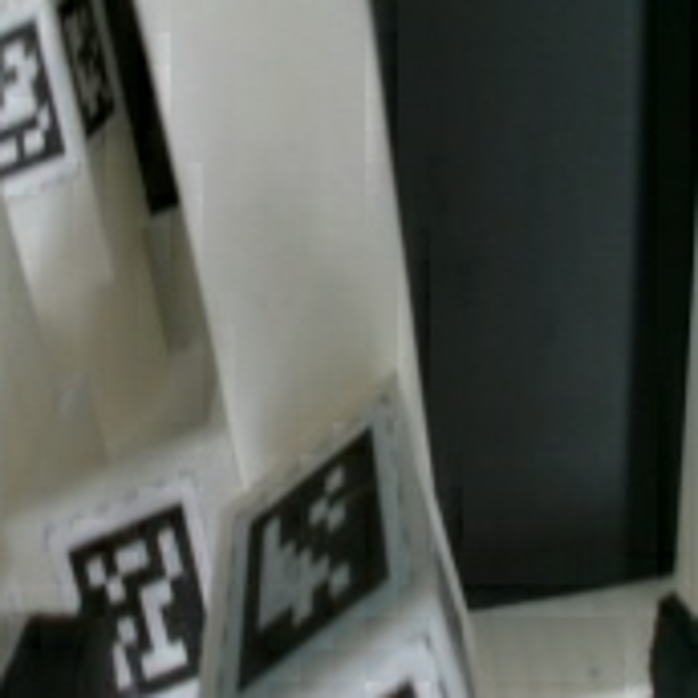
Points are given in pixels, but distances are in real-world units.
| point-to-point distance the spot at pixel (140, 484)–the spot at pixel (557, 537) | 167 millimeters |
| camera distance the spot at pixel (2, 22) minus the spot at pixel (83, 553) | 46 millimeters |
| farther object (the spot at pixel (119, 631) | the spot at pixel (695, 245)) | the spot at pixel (695, 245) |
| lens-to-spot at pixel (557, 537) distance | 230 millimeters |
| estimated depth of the spot at pixel (277, 172) | 94 millimeters |
| viewer distance to the spot at pixel (140, 484) | 105 millimeters |
